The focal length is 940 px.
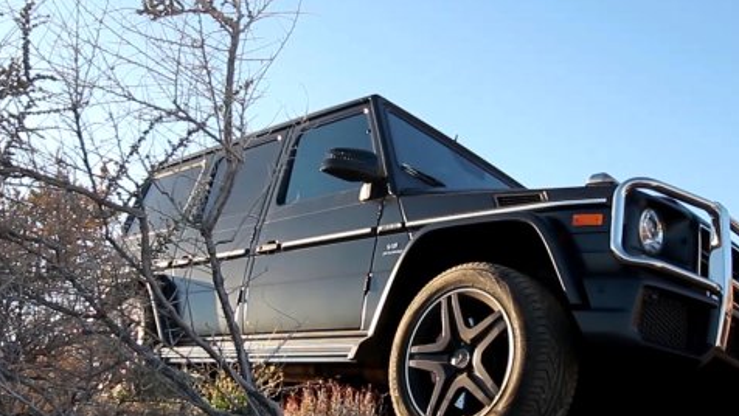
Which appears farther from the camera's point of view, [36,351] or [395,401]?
[395,401]

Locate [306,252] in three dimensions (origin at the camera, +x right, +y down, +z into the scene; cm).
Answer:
(-37, 26, 556)

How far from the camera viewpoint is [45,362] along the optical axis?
2372 mm

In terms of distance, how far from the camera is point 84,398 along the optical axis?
2.31 metres

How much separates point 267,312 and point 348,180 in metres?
1.07

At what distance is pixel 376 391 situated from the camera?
5549mm

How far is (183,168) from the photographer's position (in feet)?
9.46

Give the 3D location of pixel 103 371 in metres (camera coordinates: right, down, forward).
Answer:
(-0.67, 0.41, 2.33)

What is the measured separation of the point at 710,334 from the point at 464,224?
122cm

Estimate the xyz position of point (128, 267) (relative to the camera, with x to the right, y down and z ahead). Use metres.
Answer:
(-0.64, 0.16, 2.47)

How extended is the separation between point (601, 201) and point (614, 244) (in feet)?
0.82

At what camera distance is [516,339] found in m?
4.05

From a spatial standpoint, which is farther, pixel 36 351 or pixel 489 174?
pixel 489 174

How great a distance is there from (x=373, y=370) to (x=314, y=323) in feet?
1.41

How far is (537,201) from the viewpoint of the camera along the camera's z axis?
444cm

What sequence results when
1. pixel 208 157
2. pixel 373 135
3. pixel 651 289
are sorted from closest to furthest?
pixel 208 157 → pixel 651 289 → pixel 373 135

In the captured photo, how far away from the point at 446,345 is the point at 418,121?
191 cm

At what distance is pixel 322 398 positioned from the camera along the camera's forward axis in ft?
14.9

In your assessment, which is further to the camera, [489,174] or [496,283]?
[489,174]

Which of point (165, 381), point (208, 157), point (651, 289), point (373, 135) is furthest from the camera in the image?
point (373, 135)

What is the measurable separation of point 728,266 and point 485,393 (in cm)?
123

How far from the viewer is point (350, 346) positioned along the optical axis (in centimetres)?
505

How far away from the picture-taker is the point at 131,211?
2.36m
